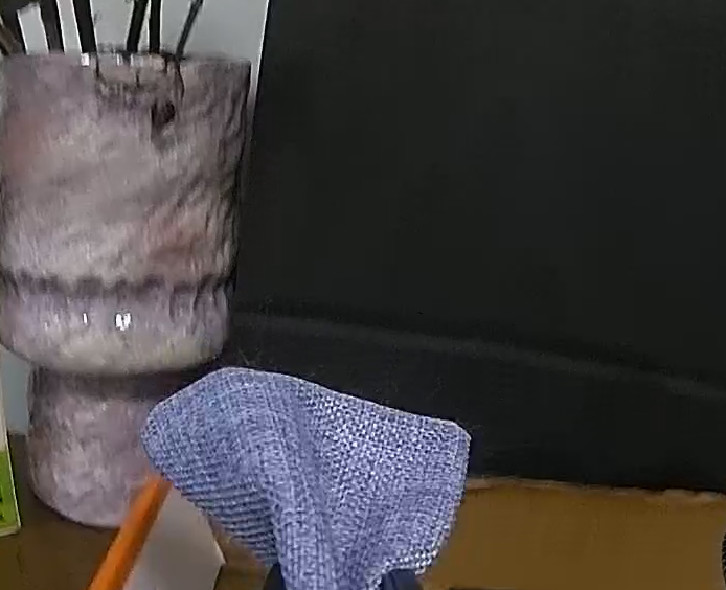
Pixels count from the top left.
Prompt: Can you tell how far point (183,413) is from the camera in cm? A rough figure will do. Reply in plain English.
Response: Estimated at 18 centimeters.

Prompt: Has point (191,422) got more than 9.6 centimeters of space between it and the camera? True or false?
Response: true

Prompt: Looking at this photo, is point (329,562) or point (236,284) farther from where the picture was taken? Reply in plain English.
Response: Point (236,284) is more distant.

Prompt: Estimate the true distance between point (329,562) and point (191,422). Report lengths in cm. A rough figure will do. Reply in plain English.
Response: Somewhere around 6 centimeters.

Prompt: please estimate depth for point (437,233)
Report lengths in cm. A rough figure will do. Reply in plain English.
Response: Somewhere near 34 centimeters.

Prompt: Point (582,535) is how far from the camera in cm? A rough figure will do. Reply in plain English.
Response: Close to 35 centimeters.

